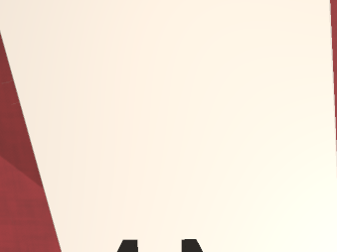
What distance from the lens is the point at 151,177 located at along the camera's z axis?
251mm

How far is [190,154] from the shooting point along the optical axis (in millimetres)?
244

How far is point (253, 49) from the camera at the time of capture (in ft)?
0.725

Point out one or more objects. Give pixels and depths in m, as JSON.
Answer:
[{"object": "box", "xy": [182, 90], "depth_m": 0.231}]

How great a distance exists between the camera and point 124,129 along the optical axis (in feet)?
0.791

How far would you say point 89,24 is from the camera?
0.221 metres

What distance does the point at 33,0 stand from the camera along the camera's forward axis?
21.8 centimetres

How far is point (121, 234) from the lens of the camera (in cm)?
26.6

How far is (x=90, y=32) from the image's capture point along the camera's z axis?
22.2 centimetres
